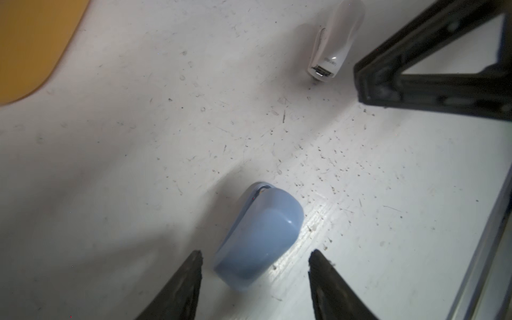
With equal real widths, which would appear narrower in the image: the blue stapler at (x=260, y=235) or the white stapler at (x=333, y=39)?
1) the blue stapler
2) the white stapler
2
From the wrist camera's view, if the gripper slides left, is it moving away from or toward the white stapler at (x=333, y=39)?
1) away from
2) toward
1
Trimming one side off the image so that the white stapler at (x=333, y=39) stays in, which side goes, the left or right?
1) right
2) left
2
